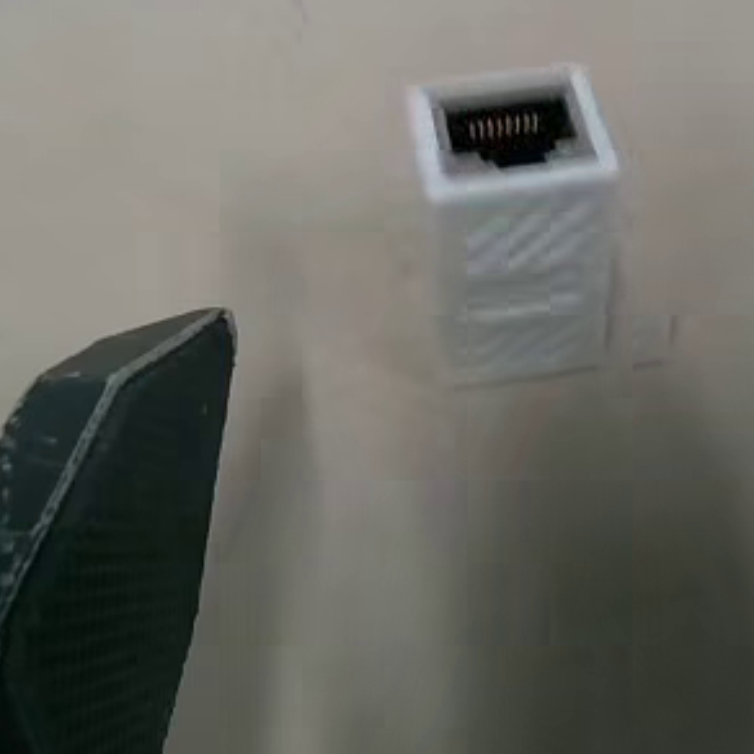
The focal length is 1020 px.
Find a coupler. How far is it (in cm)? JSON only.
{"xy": [515, 210], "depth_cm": 9.7}
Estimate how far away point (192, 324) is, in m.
0.091
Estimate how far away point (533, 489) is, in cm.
10.9
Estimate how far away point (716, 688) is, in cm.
9.5
